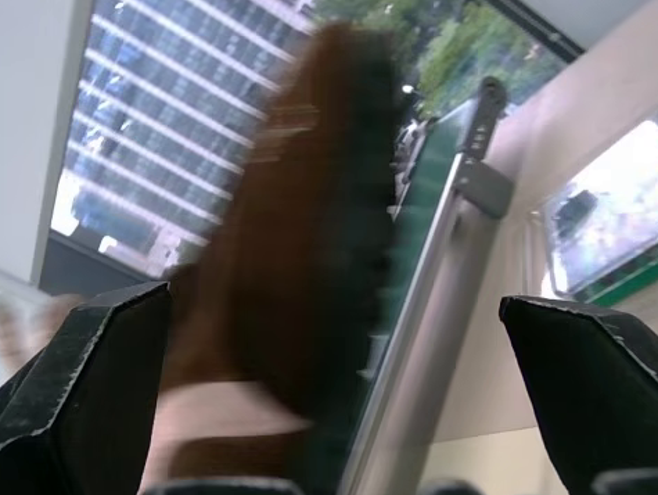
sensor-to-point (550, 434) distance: 8.9 centimetres
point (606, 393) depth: 7.4 centimetres
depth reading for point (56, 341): 6.8 centimetres
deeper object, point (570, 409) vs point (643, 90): point (643, 90)
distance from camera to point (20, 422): 5.6 centimetres
